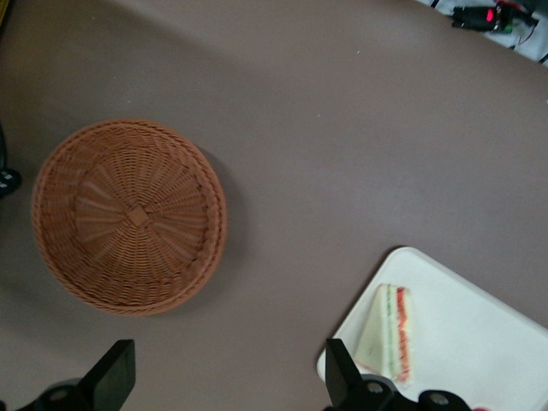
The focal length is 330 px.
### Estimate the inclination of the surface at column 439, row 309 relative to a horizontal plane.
Around 0°

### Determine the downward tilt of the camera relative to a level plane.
Around 85°

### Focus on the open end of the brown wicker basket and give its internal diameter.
Around 27.1 cm

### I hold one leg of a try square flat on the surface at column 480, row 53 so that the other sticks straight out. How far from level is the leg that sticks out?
Around 90°

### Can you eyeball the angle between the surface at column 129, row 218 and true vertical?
Around 86°

